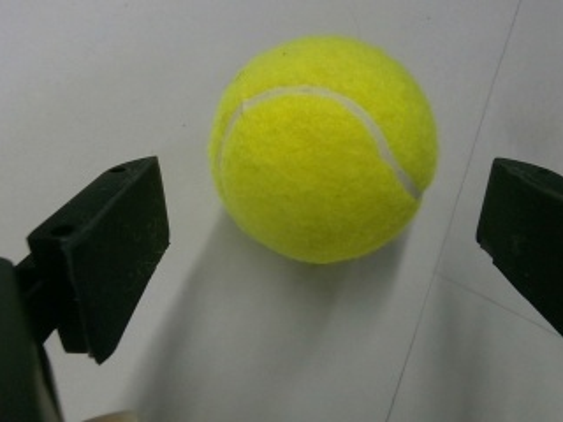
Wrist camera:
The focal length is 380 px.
camera range to the tennis ball ... 3.5 inches
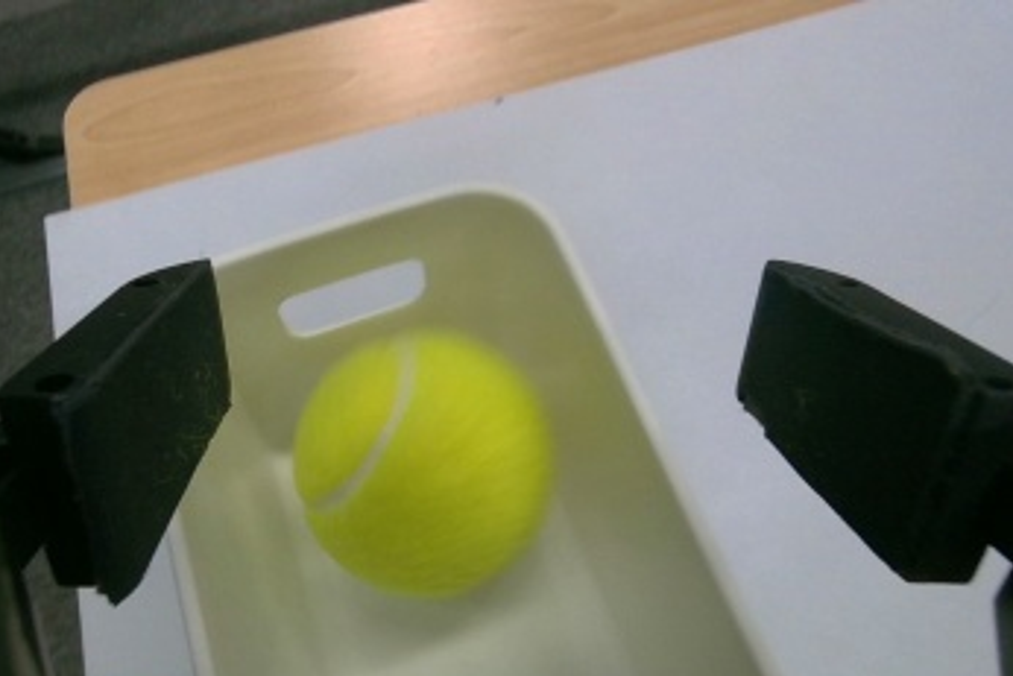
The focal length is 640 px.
camera range to the tennis ball ... 6.1 inches
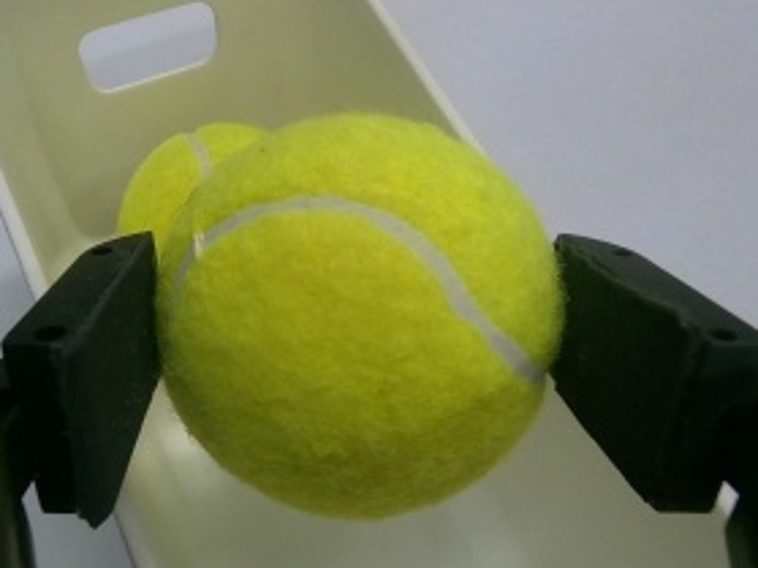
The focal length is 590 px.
camera range to the tennis ball located at (359, 297) ... 3.4 inches
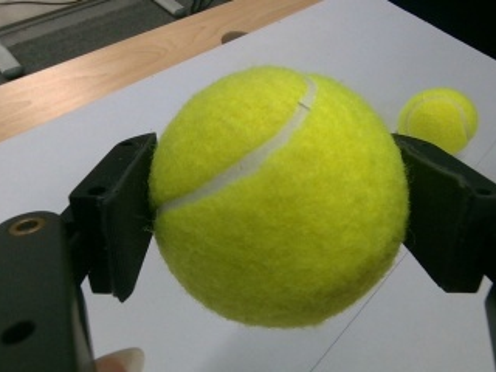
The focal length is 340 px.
camera range to the tennis ball located at (278, 182) ... 2.8 inches
